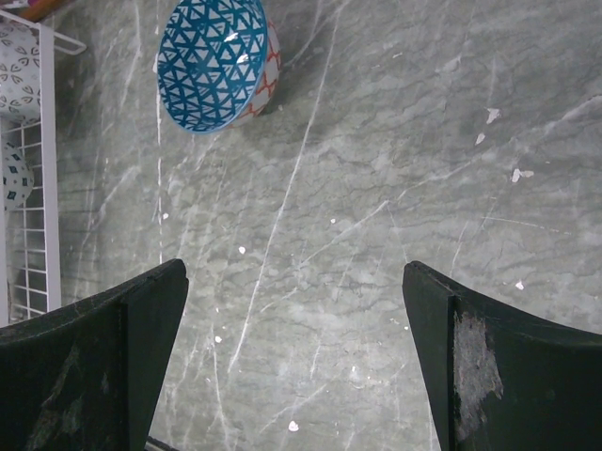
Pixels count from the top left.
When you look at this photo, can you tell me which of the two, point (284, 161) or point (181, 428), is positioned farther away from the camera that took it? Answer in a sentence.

As for point (284, 161) and point (181, 428), the farther away is point (181, 428).

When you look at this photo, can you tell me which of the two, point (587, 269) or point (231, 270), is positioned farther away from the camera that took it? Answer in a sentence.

As for point (587, 269) and point (231, 270), the farther away is point (231, 270).

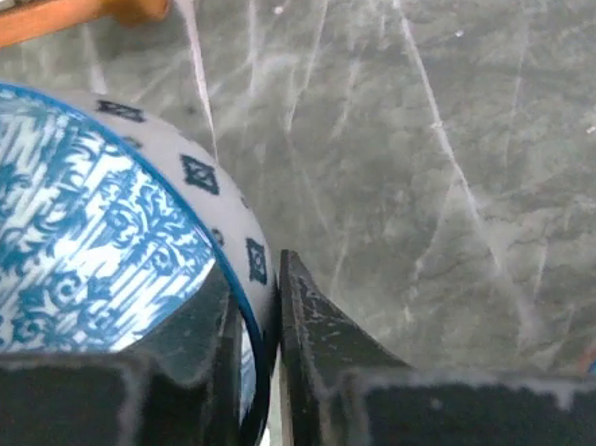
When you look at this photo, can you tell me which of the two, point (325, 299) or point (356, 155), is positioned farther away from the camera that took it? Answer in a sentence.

As for point (325, 299) and point (356, 155), the farther away is point (356, 155).

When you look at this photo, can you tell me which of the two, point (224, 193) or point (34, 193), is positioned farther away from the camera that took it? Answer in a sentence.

As for point (224, 193) and point (34, 193), the farther away is point (34, 193).

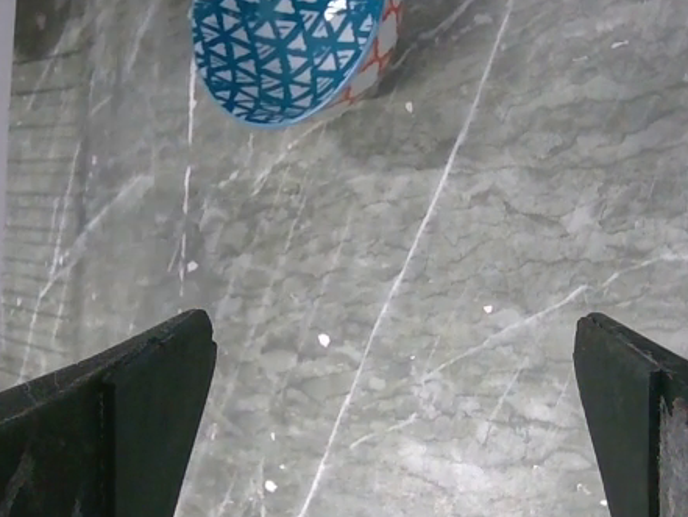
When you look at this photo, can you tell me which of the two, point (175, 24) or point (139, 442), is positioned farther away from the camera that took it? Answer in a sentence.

As for point (175, 24) and point (139, 442), the farther away is point (175, 24).

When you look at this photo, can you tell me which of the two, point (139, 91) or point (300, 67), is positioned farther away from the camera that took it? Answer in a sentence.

As for point (139, 91) and point (300, 67), the farther away is point (139, 91).

